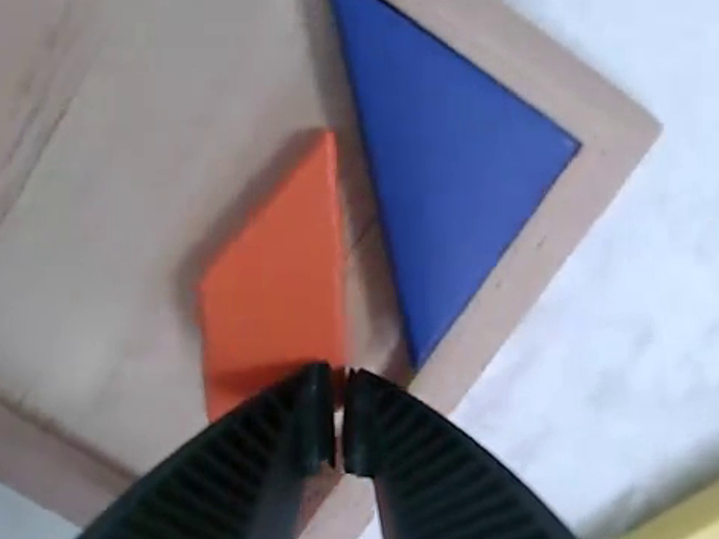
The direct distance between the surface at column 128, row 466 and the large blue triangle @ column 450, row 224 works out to 7.8 cm.
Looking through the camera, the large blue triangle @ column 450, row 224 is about 11.9 cm away.
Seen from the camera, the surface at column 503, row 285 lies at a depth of 12.2 cm.
